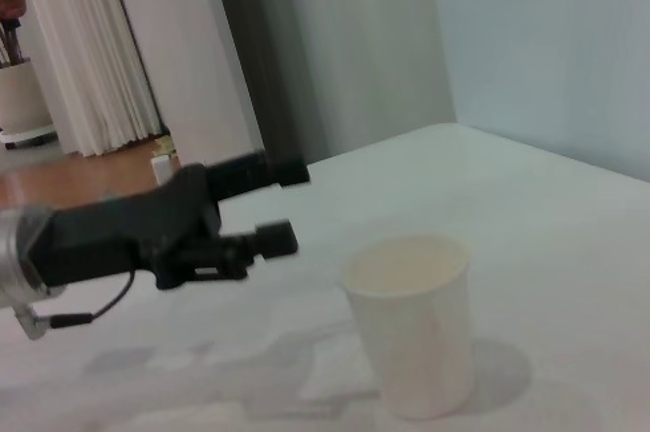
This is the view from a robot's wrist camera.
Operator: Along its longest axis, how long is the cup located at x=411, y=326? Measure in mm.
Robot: It's 97 mm long.
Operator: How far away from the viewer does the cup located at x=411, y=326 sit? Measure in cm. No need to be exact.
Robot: That's 40 cm.
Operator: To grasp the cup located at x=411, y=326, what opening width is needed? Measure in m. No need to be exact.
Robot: Somewhere near 0.06 m.
